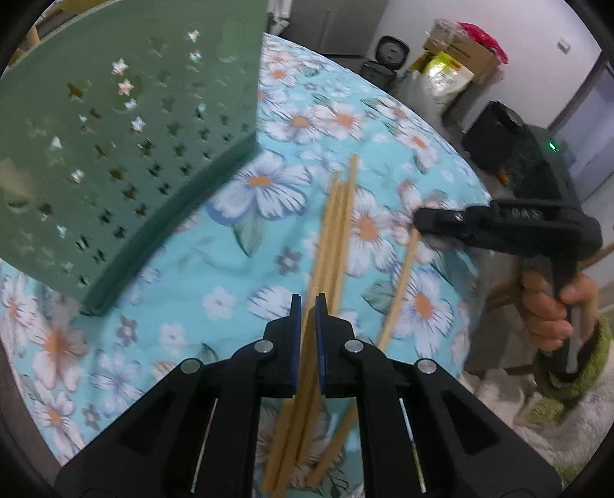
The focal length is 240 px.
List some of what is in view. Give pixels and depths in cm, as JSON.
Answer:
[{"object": "green basket", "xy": [127, 153], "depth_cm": 7.7}, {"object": "chopsticks", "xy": [338, 238], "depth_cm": 15.6}]

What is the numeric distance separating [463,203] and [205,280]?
251mm

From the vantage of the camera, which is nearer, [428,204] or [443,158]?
[428,204]

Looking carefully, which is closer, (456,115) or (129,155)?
(129,155)

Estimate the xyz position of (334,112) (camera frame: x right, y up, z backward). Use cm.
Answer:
(2.7, 14.0, -22.3)

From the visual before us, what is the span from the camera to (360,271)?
0.150 metres

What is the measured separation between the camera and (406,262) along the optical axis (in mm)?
161

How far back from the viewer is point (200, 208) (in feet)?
0.469

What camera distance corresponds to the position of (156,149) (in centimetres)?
9.3

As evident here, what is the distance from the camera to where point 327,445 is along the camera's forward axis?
97mm

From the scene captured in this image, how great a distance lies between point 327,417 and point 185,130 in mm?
175

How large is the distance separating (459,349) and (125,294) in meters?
0.235

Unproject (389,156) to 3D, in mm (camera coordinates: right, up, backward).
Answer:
(79, 86, -211)

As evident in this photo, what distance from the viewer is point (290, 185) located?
16.6 centimetres

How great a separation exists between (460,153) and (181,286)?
168.4 centimetres

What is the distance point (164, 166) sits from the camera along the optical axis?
0.343 feet

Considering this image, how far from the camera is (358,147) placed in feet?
0.673

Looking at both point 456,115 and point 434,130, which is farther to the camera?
point 456,115
